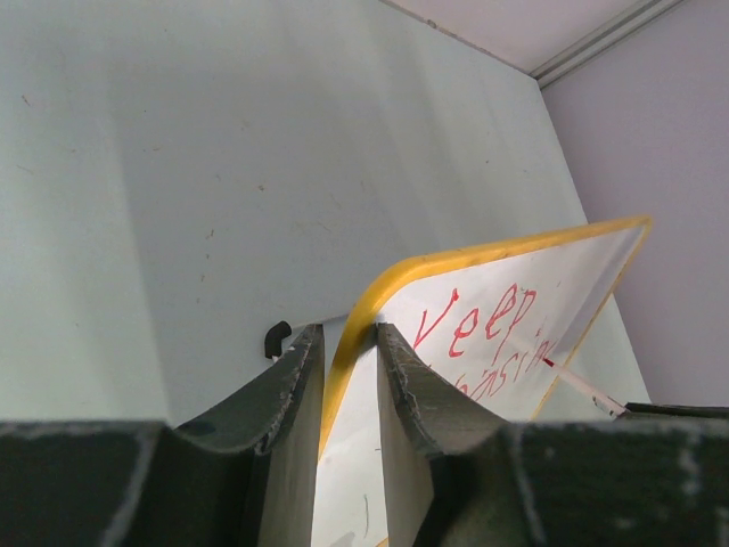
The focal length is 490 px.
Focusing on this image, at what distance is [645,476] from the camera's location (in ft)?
0.11

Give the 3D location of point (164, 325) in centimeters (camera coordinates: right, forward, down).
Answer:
(-11.1, 26.9, 2.9)

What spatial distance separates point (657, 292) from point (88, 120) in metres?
0.75

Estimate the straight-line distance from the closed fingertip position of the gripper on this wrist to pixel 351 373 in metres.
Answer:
0.01

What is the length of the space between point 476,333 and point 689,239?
0.63 meters

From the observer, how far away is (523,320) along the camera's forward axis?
25.7cm

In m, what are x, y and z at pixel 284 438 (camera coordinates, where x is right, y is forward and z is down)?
(-0.011, 0.069, 0.023)

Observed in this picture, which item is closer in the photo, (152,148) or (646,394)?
(152,148)

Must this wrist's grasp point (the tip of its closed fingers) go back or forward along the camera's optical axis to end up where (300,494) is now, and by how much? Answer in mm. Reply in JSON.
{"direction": "back", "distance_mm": 63}

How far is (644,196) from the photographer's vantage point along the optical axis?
732 mm

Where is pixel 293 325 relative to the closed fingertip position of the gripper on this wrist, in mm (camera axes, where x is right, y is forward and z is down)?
(-43, 177, 15)

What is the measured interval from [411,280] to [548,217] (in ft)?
1.85

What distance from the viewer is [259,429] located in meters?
0.07

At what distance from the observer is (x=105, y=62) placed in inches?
11.64

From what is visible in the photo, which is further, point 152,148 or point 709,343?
point 709,343

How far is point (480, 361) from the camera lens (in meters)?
0.24

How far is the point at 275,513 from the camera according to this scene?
62mm

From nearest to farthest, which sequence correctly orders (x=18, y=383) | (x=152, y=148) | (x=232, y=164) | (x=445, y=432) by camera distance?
(x=445, y=432), (x=18, y=383), (x=152, y=148), (x=232, y=164)

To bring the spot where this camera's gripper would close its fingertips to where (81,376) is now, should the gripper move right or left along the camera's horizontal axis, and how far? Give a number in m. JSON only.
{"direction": "left", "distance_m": 0.133}

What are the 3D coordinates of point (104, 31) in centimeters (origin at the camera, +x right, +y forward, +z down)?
(-16.3, 30.1, -15.2)

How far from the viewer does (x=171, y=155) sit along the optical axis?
306mm

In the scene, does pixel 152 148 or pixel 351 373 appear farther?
pixel 152 148

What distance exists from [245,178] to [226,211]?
3.3 centimetres

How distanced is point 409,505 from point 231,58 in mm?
372

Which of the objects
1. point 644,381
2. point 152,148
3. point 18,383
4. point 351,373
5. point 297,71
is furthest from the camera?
point 644,381

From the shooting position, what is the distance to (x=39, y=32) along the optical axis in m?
0.27

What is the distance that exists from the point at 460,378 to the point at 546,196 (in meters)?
0.51
